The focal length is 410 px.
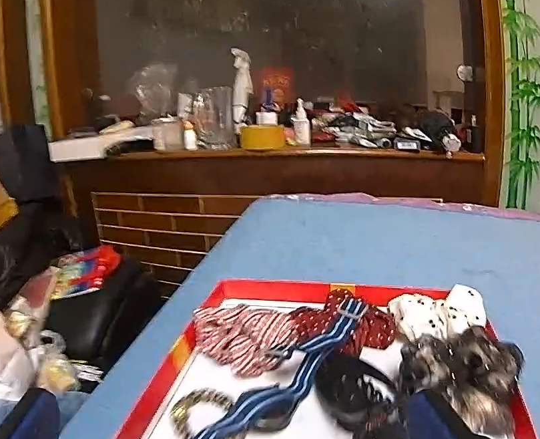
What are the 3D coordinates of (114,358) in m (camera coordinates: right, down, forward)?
(-0.376, 0.331, 0.903)

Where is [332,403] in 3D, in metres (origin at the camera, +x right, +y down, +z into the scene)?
(0.044, 0.123, 0.257)

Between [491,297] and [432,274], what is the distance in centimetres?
8.5

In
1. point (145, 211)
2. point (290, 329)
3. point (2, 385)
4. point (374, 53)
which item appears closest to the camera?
point (290, 329)

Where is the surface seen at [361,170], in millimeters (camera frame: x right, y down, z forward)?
(213, -117, 940)

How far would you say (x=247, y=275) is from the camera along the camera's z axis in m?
0.506

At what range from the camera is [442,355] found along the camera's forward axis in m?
0.257

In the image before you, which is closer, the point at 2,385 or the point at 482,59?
the point at 2,385

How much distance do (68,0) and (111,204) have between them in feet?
2.367

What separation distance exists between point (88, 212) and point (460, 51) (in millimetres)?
1193

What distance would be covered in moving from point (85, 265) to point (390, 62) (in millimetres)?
988

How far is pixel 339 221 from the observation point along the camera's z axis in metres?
0.687

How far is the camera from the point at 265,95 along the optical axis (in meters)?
1.123

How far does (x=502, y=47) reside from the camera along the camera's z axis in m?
0.798

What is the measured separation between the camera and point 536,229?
655 millimetres

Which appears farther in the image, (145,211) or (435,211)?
(145,211)

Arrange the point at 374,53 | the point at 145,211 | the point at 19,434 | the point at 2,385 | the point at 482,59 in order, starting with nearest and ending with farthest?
the point at 19,434 < the point at 2,385 < the point at 482,59 < the point at 374,53 < the point at 145,211

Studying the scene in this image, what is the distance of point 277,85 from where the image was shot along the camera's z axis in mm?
1113

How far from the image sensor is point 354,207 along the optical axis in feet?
2.508

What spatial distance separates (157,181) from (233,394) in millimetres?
868

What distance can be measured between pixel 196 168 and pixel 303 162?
27.1 cm

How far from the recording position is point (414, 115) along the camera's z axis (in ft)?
3.135

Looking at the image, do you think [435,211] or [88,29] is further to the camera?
[88,29]
